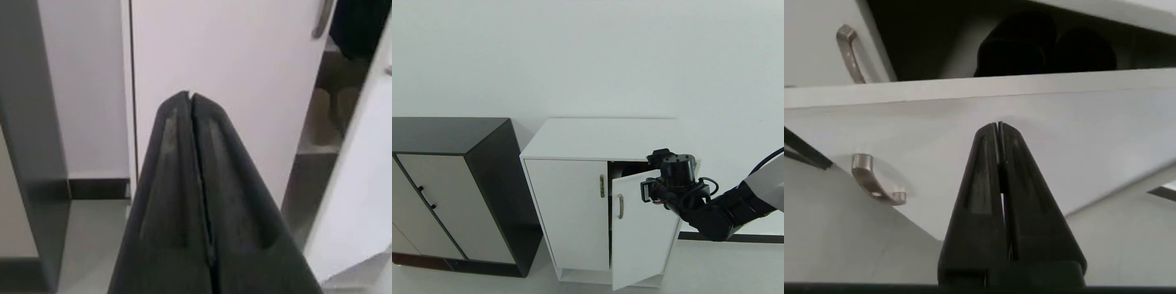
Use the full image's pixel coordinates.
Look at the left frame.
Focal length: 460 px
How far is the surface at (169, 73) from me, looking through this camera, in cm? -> The estimated depth of the surface at (169, 73) from the camera is 59.7 cm.
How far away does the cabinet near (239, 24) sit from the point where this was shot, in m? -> The range from the camera to the cabinet near (239, 24) is 0.558 m.
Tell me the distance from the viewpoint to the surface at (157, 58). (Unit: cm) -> Along the camera's viewing axis, the surface at (157, 58) is 58.0 cm out.
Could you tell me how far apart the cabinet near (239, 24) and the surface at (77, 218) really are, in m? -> As the crow flies, the cabinet near (239, 24) to the surface at (77, 218) is 0.706 m.
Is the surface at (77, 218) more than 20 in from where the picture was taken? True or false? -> True.
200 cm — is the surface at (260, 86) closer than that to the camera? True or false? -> True.
